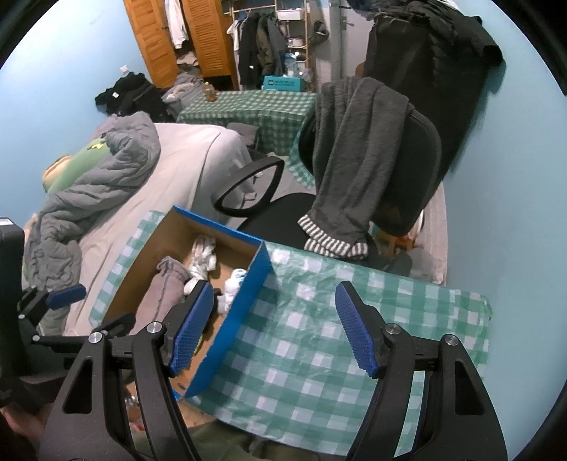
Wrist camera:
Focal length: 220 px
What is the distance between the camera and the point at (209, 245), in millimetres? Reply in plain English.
The range from the camera to the point at (209, 245) is 453 mm.
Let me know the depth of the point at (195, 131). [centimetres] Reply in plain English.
The point at (195, 131) is at a depth of 122.8 cm.
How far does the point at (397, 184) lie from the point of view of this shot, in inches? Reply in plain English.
From the viewpoint of this photo, the point at (397, 184) is 20.1 in away.
